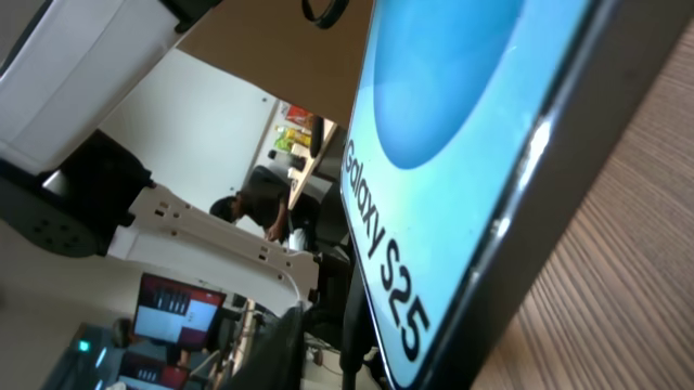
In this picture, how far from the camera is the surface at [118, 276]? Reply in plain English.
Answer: The surface at [118, 276] has a depth from the camera of 312.0 cm.
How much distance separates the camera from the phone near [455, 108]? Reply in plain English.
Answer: From the lens, the phone near [455, 108] is about 4.1 cm away.
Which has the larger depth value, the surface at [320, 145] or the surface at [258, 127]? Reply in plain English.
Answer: Comparing the surface at [258, 127] and the surface at [320, 145], the more distant object is the surface at [258, 127].
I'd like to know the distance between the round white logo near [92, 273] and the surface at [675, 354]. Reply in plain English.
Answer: This photo doesn't show any round white logo.
